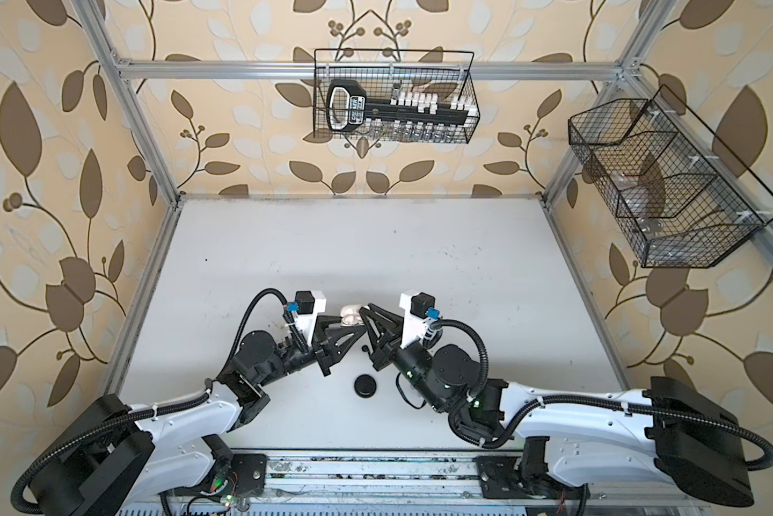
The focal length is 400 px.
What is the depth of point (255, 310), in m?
0.735
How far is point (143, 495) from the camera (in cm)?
52.5
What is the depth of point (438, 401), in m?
0.596
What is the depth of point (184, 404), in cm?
53.8
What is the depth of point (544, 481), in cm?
64.4
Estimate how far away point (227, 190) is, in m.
1.252
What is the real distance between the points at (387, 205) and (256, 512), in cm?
84.5
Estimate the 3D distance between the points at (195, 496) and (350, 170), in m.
0.875
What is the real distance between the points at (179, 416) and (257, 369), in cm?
13.5
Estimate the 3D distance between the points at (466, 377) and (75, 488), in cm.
47.8
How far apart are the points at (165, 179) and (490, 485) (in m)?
1.125
